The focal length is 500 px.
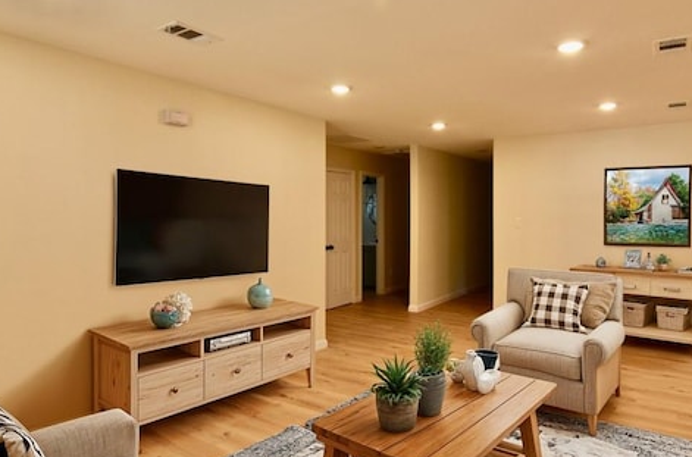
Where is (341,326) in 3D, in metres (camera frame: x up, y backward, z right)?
(-1.15, -5.95, -0.04)

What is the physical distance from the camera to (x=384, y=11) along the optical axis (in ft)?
7.81

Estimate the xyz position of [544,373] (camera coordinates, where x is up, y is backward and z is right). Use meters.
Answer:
(-0.91, -3.14, 1.25)

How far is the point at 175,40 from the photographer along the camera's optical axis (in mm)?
2848

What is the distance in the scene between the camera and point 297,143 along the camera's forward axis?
4.68 meters

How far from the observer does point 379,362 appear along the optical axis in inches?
178

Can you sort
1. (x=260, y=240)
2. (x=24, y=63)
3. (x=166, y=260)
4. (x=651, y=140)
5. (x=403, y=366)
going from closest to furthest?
(x=403, y=366) < (x=24, y=63) < (x=166, y=260) < (x=260, y=240) < (x=651, y=140)

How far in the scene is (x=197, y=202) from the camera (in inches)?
148

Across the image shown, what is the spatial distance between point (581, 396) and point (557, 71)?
209 centimetres

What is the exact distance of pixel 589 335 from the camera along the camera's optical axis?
3097 millimetres

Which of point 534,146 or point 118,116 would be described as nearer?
point 118,116

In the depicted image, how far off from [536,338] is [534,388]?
2.55ft

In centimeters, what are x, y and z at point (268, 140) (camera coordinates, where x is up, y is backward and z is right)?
(77, -438, -67)

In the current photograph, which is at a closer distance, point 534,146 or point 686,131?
point 686,131

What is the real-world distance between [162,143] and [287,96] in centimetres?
106

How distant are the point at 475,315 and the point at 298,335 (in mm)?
3412

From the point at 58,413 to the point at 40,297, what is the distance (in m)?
0.72

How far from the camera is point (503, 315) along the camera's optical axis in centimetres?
361

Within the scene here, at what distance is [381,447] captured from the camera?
1960 mm

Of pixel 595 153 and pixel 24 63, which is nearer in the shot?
pixel 24 63

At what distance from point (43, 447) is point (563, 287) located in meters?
3.21

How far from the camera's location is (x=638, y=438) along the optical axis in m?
2.91

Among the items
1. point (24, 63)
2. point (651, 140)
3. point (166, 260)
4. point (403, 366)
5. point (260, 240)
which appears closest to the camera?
point (403, 366)
